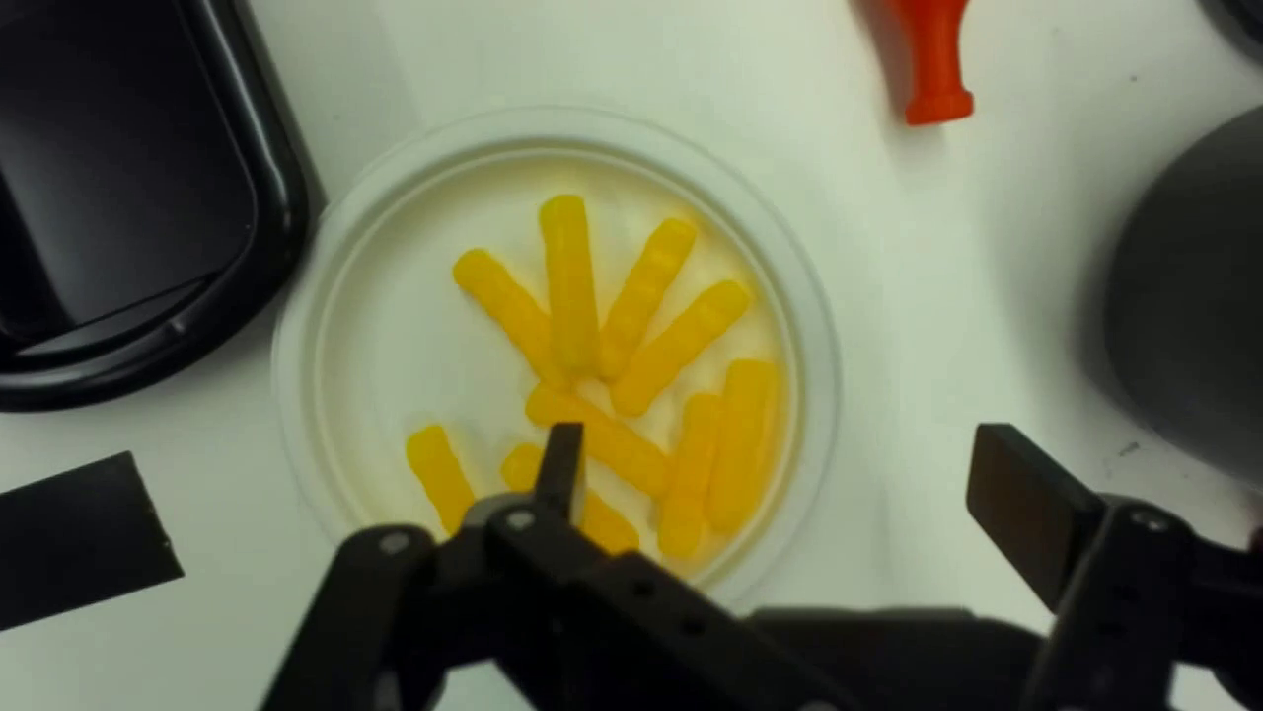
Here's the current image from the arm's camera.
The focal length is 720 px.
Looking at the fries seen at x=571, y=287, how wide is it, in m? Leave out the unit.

0.014

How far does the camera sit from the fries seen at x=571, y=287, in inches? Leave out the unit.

8.7

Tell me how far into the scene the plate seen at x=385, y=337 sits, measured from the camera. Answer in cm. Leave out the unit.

23.8

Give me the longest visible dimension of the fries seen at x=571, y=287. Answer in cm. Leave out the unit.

5.4

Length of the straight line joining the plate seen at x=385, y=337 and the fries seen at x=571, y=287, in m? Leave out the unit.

0.067

